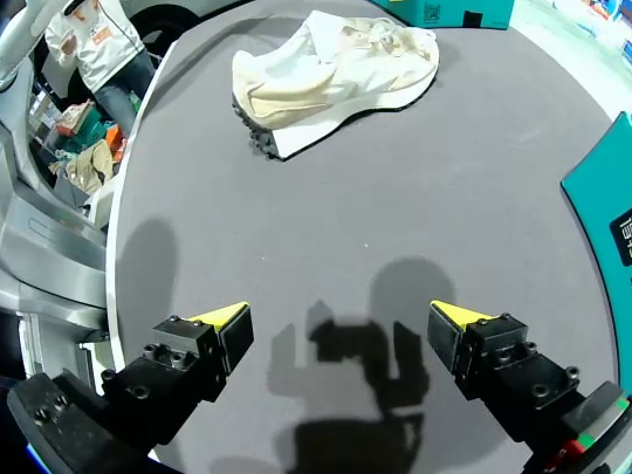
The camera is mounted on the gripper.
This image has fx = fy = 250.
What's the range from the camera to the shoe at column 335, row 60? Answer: 0.195 meters
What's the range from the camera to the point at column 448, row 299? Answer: 0.188 meters
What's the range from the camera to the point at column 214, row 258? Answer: 0.250 meters
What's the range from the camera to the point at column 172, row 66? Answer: 0.491 meters
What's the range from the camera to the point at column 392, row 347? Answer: 0.187 meters
